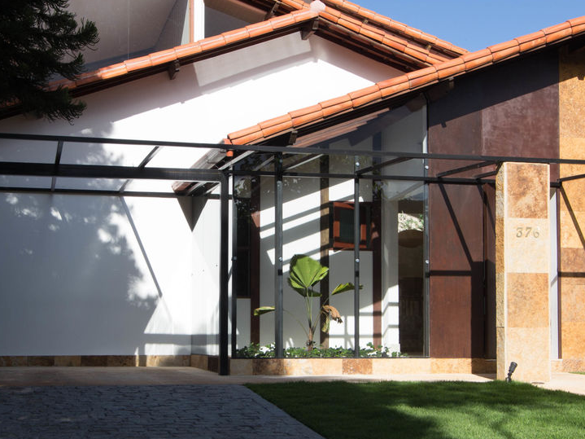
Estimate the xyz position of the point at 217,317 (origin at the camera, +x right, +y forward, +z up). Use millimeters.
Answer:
(-1247, 14560, -1622)

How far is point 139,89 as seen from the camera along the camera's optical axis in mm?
14645

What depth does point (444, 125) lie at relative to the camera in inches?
554

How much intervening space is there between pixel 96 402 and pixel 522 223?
633cm

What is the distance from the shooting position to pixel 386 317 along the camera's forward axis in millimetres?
14980

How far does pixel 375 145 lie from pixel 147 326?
4.70m

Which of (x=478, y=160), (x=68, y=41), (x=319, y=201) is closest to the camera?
(x=68, y=41)

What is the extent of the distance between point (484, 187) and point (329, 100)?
293 centimetres

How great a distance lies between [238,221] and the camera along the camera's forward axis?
14346 millimetres

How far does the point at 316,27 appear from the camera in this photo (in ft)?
51.9

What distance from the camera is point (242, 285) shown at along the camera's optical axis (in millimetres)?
14555

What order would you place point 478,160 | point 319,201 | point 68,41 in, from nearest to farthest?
point 68,41, point 478,160, point 319,201

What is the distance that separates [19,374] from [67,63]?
4.46 metres

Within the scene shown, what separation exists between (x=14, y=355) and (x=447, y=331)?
6.83 meters

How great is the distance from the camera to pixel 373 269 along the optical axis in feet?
49.4

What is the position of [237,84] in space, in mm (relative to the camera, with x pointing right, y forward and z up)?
(-960, 15344, 2291)

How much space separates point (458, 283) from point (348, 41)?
4992 mm

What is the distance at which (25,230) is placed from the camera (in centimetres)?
1395

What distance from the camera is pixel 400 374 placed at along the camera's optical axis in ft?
43.2

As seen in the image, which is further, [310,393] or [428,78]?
[428,78]

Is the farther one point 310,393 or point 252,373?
point 252,373

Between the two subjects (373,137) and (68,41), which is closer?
(68,41)

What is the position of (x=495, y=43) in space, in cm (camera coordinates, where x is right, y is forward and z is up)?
(304, 1382, 262)
